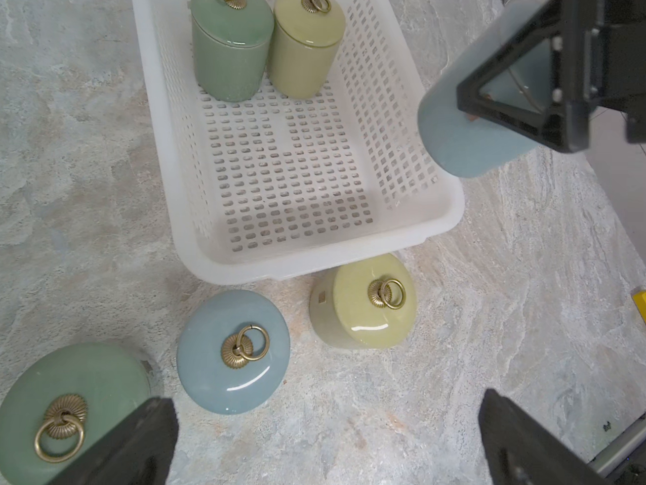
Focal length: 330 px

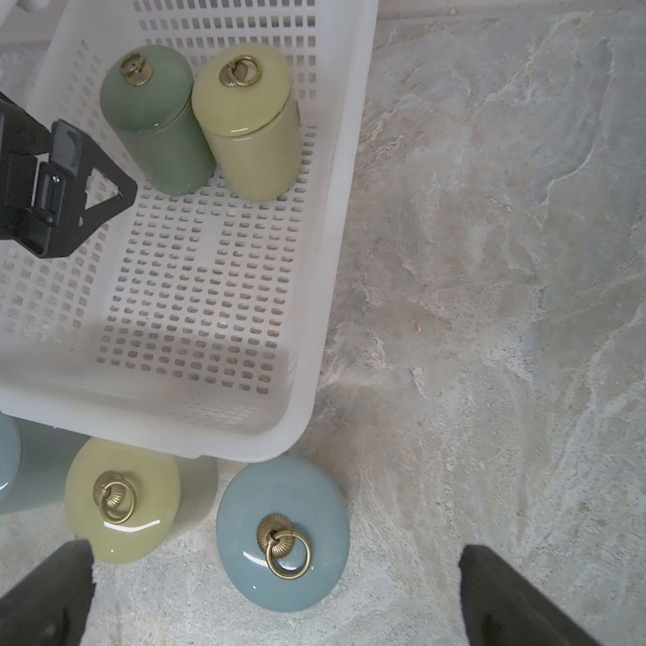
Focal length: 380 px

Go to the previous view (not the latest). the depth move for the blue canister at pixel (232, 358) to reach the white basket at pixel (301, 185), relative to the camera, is farther
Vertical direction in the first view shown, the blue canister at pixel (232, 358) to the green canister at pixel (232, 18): up.
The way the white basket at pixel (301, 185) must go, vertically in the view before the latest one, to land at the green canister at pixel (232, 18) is up.
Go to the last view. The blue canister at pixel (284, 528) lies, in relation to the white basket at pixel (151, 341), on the right side of it in the image.
